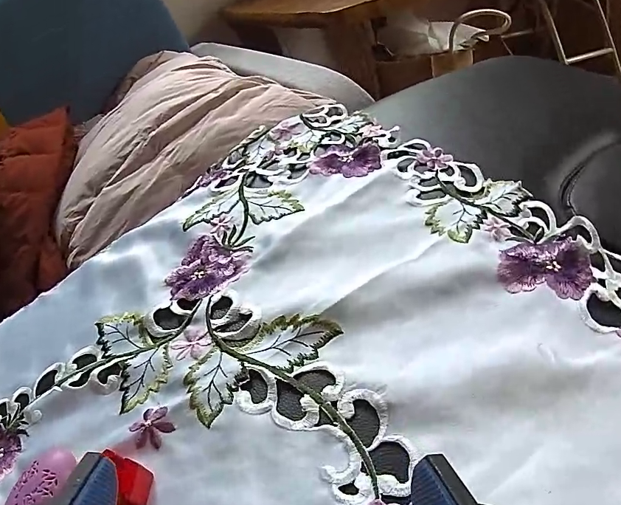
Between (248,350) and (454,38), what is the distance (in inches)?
34.56

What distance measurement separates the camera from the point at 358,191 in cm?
33.8

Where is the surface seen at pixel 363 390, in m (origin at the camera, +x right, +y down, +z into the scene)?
(0.027, 0.069, 0.220)

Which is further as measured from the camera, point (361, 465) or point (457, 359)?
point (457, 359)

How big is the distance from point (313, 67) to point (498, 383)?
51.7 cm

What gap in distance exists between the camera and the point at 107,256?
37.0 cm

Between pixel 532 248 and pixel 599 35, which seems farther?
pixel 599 35

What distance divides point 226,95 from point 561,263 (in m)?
0.419

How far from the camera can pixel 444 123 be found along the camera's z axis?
38.8cm

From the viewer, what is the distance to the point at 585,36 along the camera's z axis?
1.360 m

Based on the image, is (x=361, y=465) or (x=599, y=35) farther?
(x=599, y=35)

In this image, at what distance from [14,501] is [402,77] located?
950 mm

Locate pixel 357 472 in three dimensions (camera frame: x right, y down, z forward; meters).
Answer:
(0.023, 0.099, 0.190)

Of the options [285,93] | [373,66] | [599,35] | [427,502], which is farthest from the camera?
[599,35]

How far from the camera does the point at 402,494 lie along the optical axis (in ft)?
0.581

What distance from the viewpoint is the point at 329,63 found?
2.739ft

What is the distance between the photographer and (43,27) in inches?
26.79

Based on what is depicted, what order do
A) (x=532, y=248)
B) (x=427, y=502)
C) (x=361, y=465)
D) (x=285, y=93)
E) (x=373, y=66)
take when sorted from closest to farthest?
(x=427, y=502) < (x=361, y=465) < (x=532, y=248) < (x=285, y=93) < (x=373, y=66)

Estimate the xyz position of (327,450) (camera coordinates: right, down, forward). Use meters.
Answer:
(0.009, 0.094, 0.202)

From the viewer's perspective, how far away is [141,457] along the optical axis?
0.221 meters

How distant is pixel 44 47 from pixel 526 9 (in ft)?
4.652

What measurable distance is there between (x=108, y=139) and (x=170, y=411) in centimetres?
44.6

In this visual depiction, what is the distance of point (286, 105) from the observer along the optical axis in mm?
502
